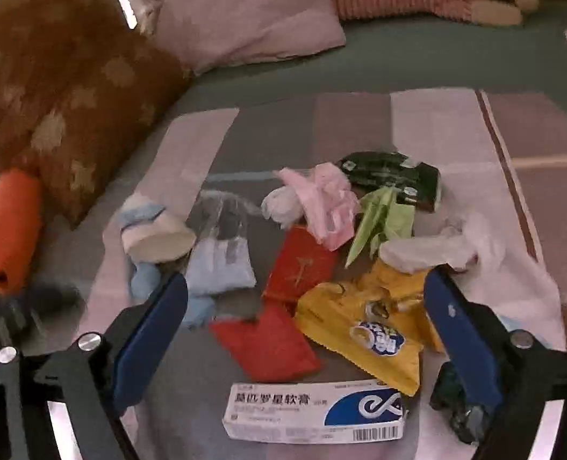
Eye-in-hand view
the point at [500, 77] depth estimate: 47.1 cm
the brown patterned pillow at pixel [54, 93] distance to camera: 43.4 cm
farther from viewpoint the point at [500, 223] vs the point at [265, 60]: The point at [265, 60]
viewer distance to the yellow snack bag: 21.0 cm
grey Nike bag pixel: Not visible
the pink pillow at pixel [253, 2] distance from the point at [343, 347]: 79.0 cm
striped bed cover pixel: [554, 168]
